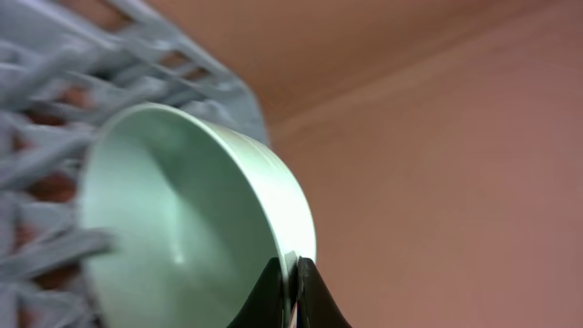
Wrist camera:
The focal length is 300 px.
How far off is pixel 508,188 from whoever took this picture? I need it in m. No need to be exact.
It's about 0.35m away.
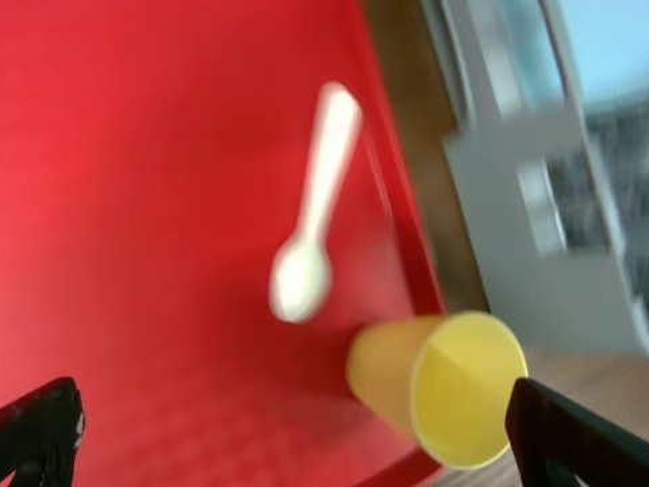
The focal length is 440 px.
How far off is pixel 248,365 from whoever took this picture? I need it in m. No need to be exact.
It's about 0.26m away.
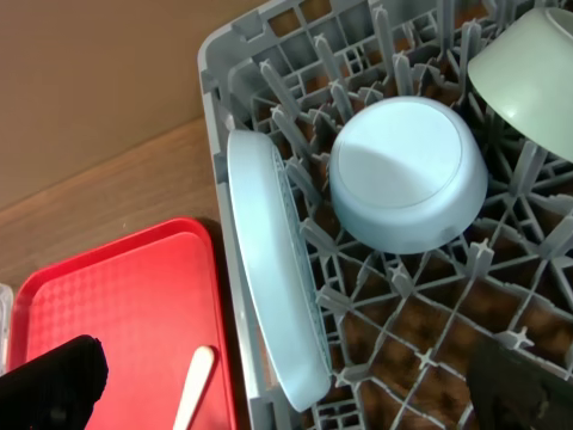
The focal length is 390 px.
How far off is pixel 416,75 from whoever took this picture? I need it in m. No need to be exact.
It's about 0.36m away.
